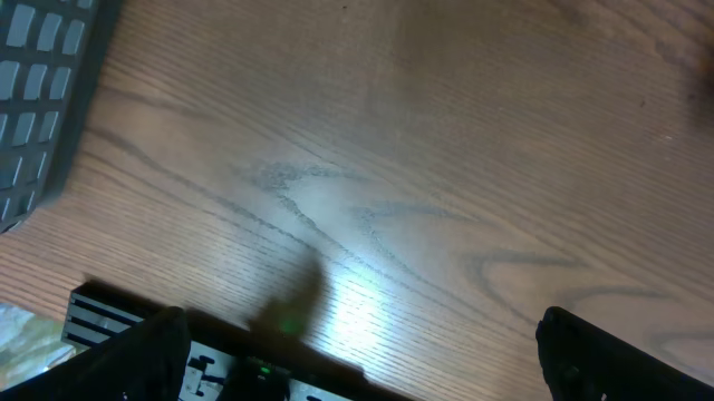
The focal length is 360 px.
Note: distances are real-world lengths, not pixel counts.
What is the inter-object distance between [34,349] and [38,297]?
0.06m

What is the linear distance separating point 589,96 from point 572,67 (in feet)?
0.10

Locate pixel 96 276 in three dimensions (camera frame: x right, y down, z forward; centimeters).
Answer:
(-27.0, 7.7, 36.7)

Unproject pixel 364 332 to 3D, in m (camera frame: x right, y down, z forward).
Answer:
(0.005, 0.133, 0.367)

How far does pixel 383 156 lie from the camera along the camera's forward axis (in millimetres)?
326

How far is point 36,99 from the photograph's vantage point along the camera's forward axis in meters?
0.27

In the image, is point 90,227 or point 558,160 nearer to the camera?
point 558,160

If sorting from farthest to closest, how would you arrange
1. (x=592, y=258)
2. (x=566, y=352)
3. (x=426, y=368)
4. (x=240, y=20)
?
(x=426, y=368)
(x=592, y=258)
(x=240, y=20)
(x=566, y=352)

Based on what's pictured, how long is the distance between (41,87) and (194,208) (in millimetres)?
144

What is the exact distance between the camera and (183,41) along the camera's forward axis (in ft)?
1.02

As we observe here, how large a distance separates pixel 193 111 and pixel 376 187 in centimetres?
17.9

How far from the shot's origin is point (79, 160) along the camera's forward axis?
340 millimetres

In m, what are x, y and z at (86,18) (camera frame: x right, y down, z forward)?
(-0.210, -0.141, 0.275)

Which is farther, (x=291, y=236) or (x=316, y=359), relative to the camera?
(x=316, y=359)

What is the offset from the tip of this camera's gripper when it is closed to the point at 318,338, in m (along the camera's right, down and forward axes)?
(-0.041, 0.107, 0.276)

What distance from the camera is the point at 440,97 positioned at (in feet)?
1.02

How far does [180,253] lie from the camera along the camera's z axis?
14.06 inches

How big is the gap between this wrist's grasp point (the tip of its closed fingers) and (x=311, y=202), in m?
0.25

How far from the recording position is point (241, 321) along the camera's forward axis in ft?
1.22

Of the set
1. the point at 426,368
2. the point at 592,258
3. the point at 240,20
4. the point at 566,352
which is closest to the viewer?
the point at 566,352

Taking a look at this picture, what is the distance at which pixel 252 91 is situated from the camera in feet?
1.04

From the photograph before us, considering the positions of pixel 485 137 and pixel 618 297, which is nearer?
pixel 485 137

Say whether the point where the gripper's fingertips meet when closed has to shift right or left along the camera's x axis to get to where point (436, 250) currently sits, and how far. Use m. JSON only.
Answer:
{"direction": "right", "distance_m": 0.074}

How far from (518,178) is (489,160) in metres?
0.03

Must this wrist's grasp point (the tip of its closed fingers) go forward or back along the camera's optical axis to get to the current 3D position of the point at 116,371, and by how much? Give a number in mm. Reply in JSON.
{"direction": "back", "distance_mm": 24}

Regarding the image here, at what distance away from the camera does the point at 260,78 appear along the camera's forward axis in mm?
316

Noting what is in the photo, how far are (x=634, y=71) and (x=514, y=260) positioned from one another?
0.619 ft
